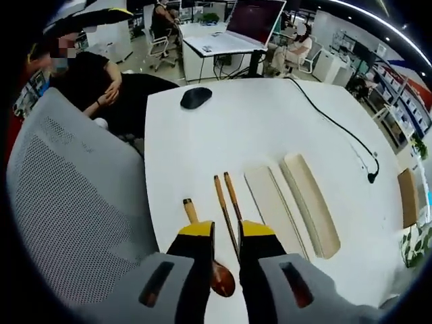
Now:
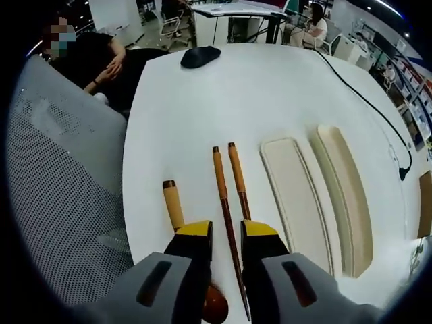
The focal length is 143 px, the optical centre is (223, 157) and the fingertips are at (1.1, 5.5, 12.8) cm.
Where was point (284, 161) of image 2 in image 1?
[261, 182]
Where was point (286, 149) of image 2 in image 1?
[262, 173]
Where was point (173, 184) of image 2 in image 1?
[189, 201]
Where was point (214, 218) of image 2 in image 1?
[217, 223]
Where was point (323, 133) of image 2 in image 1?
[288, 160]
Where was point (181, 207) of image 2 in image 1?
[197, 217]
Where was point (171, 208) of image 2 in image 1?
[191, 218]
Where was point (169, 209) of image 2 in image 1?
[190, 219]
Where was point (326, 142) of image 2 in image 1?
[290, 167]
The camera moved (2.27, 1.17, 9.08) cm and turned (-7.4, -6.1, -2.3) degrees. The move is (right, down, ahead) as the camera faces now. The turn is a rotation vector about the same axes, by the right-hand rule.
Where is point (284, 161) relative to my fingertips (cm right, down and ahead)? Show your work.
Same point in image 1: (261, 182)
Lens distortion: small
With the camera's turn undone = (261, 182) rotated by (7.4, 6.1, 2.3) degrees = (276, 166)
Shift in x = 276 − 284 = -8 px, too small to triangulate
Depth ≈ 16.6 cm
Right of the camera ≈ 7.6 cm
Down from the camera ≈ 0.5 cm
From the fingertips = (right, down, depth) − fingertips = (7.6, 0.5, 16.6) − (1.1, 5.5, 12.8) = (6.5, -5.0, 3.8) cm
Would the fingertips close on that exact spot? no
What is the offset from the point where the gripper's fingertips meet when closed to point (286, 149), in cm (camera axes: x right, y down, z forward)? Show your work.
Same point in image 1: (262, 173)
Lens distortion: small
With the camera's turn undone = (262, 173) rotated by (7.4, 6.1, 2.3) degrees = (278, 157)
Shift in x = 278 − 286 = -8 px, too small to triangulate
Depth ≈ 17.3 cm
Right of the camera ≈ 8.2 cm
Down from the camera ≈ -1.1 cm
From the fingertips = (right, down, depth) − fingertips = (8.2, -1.1, 17.3) − (1.1, 5.5, 12.8) = (7.1, -6.6, 4.5) cm
Would the fingertips close on that exact spot? no
